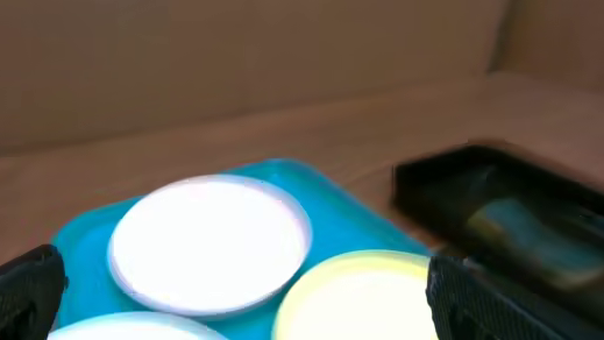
Prompt: What advance is still needed to bring the fingertips level with the tray seen at (349, 229), in millimeters?
Response: 241

Prompt: what sideways move puts the gripper in line with the tray seen at (349, 229), in millimeters?
Response: right by 109

